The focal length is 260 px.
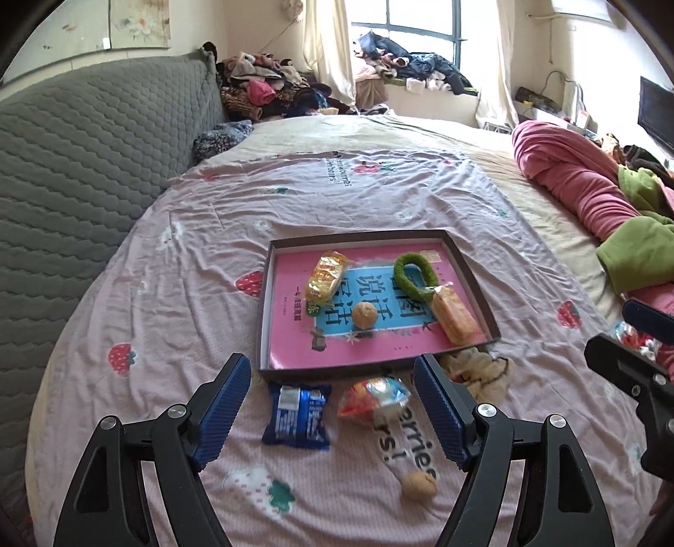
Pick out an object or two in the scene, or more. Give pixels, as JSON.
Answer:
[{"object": "grey quilted headboard", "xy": [82, 174]}]

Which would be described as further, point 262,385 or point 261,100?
point 261,100

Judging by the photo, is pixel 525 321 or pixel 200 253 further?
pixel 200 253

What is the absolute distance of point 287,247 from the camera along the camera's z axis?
45.1cm

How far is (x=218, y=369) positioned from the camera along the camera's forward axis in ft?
0.985

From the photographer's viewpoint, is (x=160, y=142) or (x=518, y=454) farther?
(x=160, y=142)

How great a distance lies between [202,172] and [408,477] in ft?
2.988

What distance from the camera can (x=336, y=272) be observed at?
39.2 centimetres

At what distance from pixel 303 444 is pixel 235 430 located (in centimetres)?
7.9

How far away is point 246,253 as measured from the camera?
0.461 metres

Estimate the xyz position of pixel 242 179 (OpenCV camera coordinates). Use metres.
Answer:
(-0.265, -0.267, 0.680)

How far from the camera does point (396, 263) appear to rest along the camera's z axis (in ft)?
1.354

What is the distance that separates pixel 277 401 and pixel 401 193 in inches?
20.50

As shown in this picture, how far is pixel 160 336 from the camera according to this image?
1.074 ft

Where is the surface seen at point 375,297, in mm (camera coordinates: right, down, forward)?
(56, 35, 385)

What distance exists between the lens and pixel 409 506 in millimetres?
176

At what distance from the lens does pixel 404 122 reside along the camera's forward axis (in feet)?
4.224

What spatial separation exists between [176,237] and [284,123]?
1149 mm
